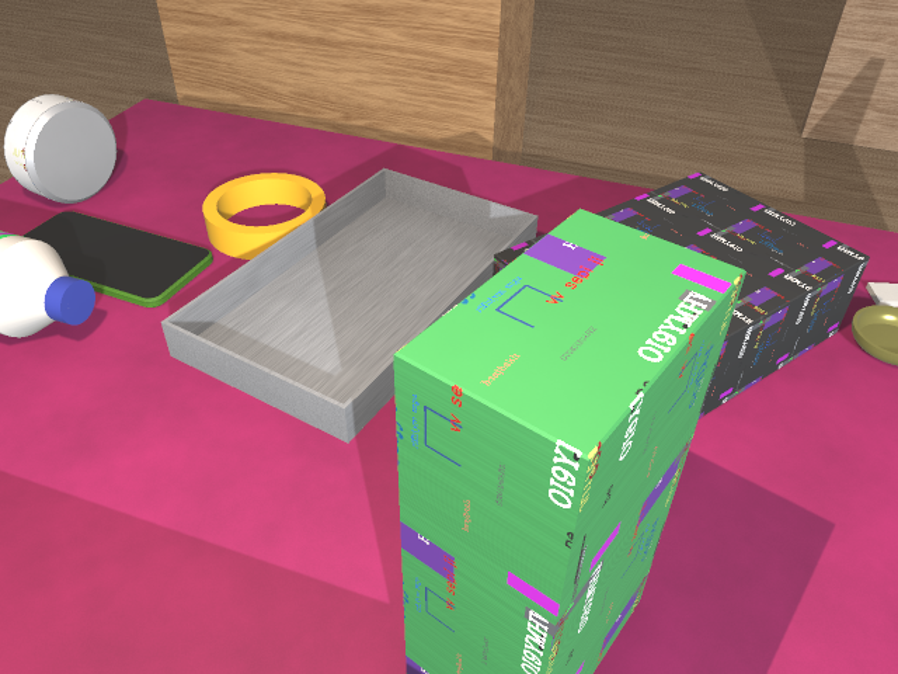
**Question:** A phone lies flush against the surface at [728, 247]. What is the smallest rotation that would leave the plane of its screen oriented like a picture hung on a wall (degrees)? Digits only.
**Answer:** 90

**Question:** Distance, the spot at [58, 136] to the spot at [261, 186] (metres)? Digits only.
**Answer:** 0.162

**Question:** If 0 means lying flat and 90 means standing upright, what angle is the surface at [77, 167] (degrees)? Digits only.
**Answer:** 90

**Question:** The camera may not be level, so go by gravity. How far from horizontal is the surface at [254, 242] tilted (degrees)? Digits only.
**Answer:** 90

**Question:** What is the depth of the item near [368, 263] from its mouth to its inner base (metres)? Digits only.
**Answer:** 0.026

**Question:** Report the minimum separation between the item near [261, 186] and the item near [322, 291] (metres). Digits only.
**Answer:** 0.005

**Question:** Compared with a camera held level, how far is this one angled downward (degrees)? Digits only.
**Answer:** 40

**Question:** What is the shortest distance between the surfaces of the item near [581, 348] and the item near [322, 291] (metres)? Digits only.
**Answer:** 0.120

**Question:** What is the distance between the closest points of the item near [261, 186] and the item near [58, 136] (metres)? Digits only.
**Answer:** 0.110

